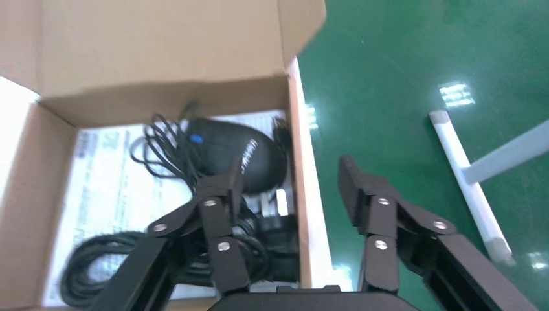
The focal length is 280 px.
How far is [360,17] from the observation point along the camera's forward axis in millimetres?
1221

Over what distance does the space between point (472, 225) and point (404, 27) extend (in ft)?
2.73

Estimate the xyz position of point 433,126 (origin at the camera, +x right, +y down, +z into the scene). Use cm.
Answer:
(58.7, -12.0, 105.0)

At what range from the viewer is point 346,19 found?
1221mm

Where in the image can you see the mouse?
[236, 156]

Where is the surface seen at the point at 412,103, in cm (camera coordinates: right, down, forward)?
(52.5, -21.1, 108.3)

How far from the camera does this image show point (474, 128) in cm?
104.3

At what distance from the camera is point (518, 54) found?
1.14 metres

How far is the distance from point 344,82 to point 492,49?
25.37 inches

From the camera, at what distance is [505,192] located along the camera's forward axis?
0.95 m

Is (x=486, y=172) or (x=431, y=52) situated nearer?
(x=486, y=172)

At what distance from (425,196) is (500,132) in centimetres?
39.4

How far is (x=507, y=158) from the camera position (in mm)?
769

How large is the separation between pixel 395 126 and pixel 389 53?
33.1 centimetres

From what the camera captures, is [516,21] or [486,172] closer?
[486,172]

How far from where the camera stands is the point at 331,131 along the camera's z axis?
3.463 ft

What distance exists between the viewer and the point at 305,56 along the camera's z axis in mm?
1165
